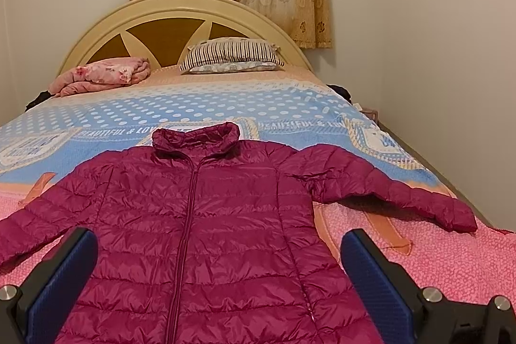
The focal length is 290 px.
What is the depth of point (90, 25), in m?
1.901
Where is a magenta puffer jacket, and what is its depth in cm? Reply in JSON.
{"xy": [216, 291], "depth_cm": 31.1}
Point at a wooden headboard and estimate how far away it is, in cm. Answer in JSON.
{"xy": [158, 27], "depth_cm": 183.7}
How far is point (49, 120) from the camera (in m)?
1.075
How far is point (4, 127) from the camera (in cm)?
108.0
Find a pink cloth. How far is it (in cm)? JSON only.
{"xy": [105, 74], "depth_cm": 146.6}
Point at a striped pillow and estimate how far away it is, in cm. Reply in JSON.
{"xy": [221, 50], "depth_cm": 162.9}
